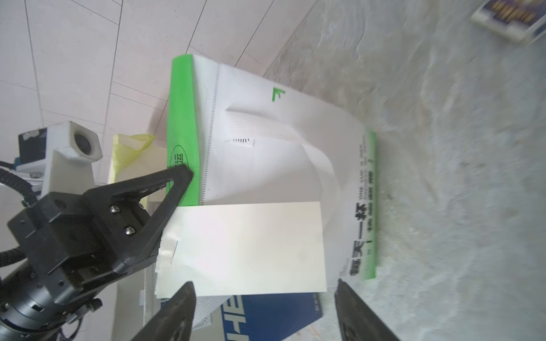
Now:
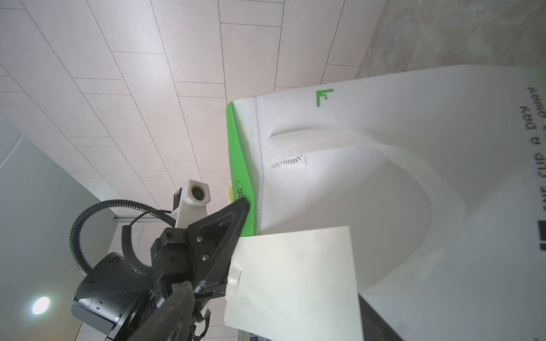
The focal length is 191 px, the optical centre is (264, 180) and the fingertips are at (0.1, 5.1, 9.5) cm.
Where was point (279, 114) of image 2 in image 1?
[239, 92]
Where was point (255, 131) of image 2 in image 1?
[210, 98]
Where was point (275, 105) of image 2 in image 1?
[237, 82]
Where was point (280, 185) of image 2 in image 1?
[226, 160]
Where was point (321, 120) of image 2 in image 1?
[274, 113]
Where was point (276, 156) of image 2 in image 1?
[234, 132]
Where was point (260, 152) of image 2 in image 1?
[211, 122]
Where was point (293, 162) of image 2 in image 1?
[243, 141]
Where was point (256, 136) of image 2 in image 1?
[211, 104]
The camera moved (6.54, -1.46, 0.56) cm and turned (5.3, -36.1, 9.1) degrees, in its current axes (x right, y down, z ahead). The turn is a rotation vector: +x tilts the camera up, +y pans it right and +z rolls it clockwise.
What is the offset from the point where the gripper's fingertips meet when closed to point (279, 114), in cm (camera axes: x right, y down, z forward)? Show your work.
Same point in image 1: (239, 92)
Lens distortion: small
Without the rotation = (239, 92) rotated by (-5.3, 36.1, -9.1) degrees = (352, 100)
Shift in x = 352 - 279 = 73 px
Pixels from centre = 352 - 264 = 88 px
Depth = (focal length * move right - pixels from centre * move ahead) / shift = (191 * 6.54 - 88 * 0.56) / 73 = (1249.14 - 49.28) / 73 = 1199.86 / 73 = 16.4 cm
Right of the camera ~ 1.2 cm
Down from the camera ~ -5.3 cm
From the fingertips = (right, down, depth) - fingertips = (1.2, -5.3, 16.4) - (0.1, 5.1, 9.5) = (1.1, -10.4, 6.9) cm
Between the fingers? no
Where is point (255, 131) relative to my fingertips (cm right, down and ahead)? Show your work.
Same point in image 1: (210, 98)
Lens distortion: small
Without the rotation = (210, 98) rotated by (-5.3, 36.1, -9.1) degrees = (323, 118)
Shift in x = 323 - 255 = 68 px
Pixels from centre = 323 - 264 = 59 px
Depth = (focal length * move right - pixels from centre * move ahead) / shift = (191 * 6.54 - 59 * 0.56) / 68 = (1249.14 - 33.04) / 68 = 1216.1 / 68 = 17.9 cm
Right of the camera ~ -0.9 cm
Down from the camera ~ -4.3 cm
From the fingertips = (right, down, depth) - fingertips = (-0.9, -4.3, 17.9) - (0.1, 5.1, 9.5) = (-1.0, -9.4, 8.4) cm
Between the fingers? no
